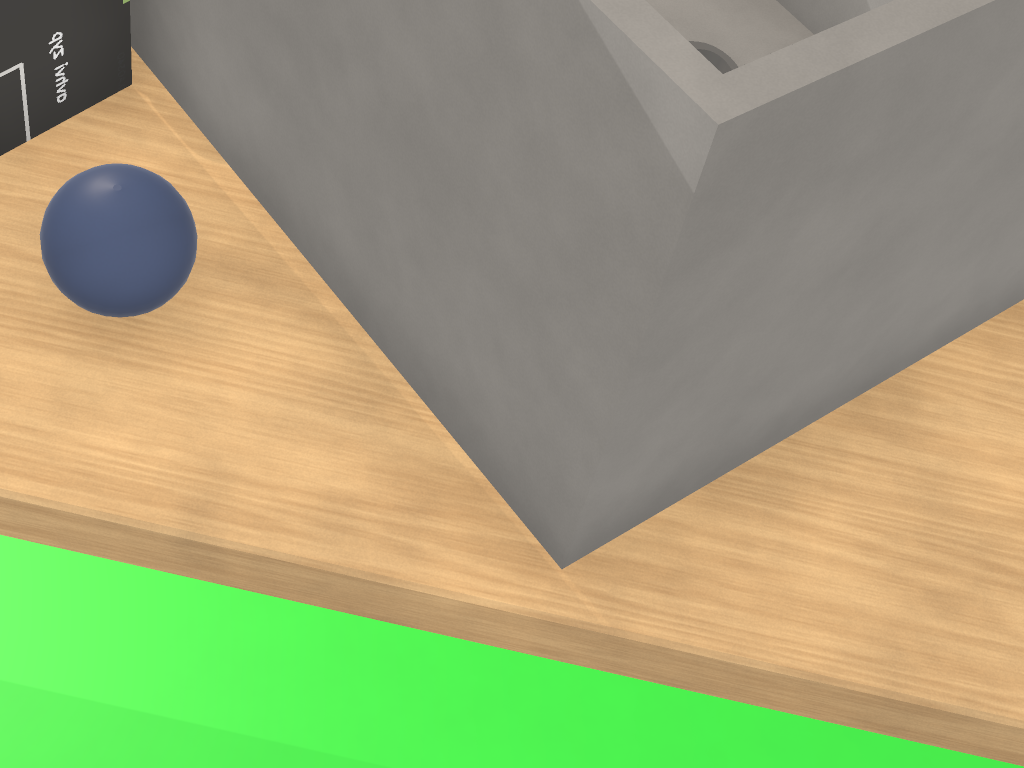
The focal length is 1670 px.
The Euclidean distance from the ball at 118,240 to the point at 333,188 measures 3.2 inches.
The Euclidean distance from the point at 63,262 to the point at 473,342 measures 5.9 inches.
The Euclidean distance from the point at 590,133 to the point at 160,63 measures 11.6 inches.
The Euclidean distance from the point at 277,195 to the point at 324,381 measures 3.3 inches.
